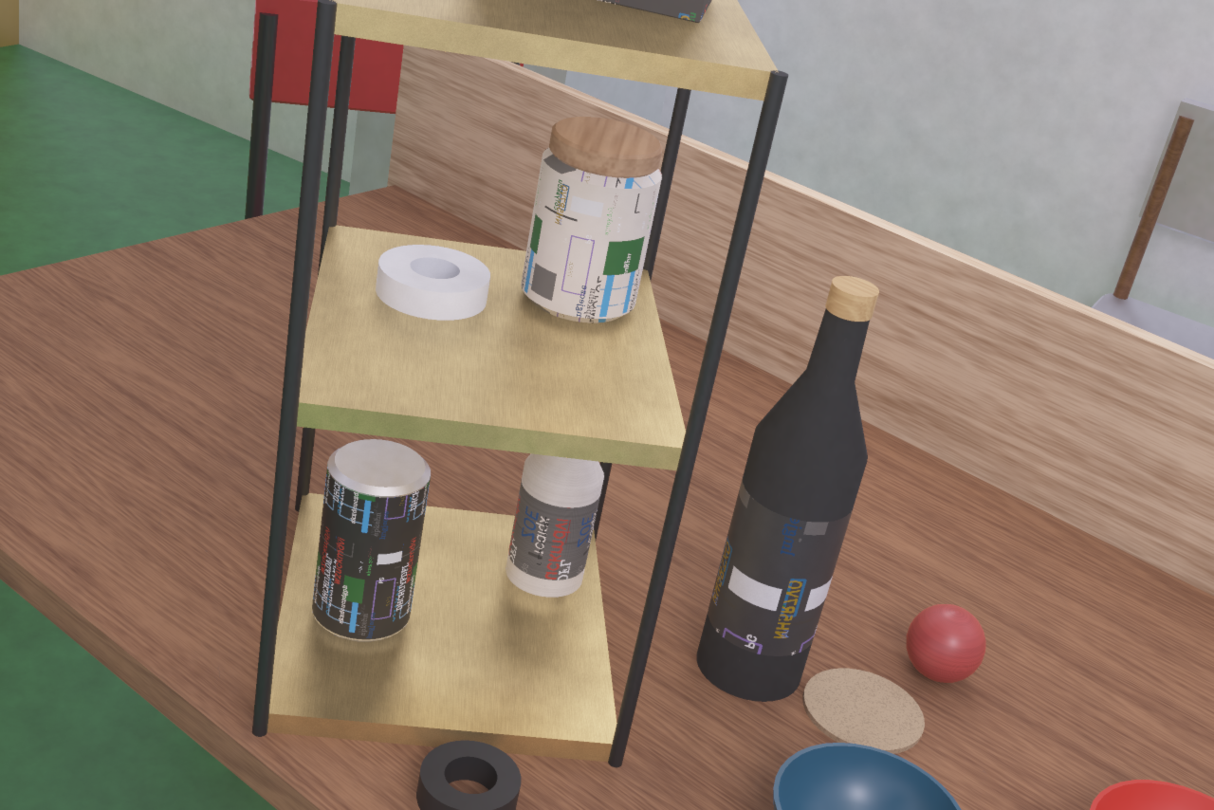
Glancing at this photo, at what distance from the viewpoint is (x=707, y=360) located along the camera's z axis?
83.3 cm

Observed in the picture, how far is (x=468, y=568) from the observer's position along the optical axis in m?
1.104

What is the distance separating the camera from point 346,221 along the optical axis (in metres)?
1.655

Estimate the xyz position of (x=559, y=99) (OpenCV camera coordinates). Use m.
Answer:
(-0.050, -0.318, 1.585)

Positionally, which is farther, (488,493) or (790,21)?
(790,21)

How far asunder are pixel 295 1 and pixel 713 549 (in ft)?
4.637

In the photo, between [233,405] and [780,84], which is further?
[233,405]

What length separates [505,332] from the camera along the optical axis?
0.952 meters

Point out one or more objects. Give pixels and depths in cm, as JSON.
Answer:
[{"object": "ball", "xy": [946, 643], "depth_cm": 107.9}, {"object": "jar", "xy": [592, 219], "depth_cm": 94.4}]

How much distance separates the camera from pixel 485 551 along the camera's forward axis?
1.127 metres

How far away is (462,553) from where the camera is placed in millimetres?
1120

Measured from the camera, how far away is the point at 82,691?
2129 mm

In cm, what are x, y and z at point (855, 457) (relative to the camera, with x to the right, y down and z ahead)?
(15.9, 3.4, 97.7)

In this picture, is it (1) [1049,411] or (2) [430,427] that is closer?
(2) [430,427]

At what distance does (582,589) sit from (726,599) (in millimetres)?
122

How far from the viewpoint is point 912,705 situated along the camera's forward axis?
1076 mm

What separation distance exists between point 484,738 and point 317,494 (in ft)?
0.923

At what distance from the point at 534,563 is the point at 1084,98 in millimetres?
2210
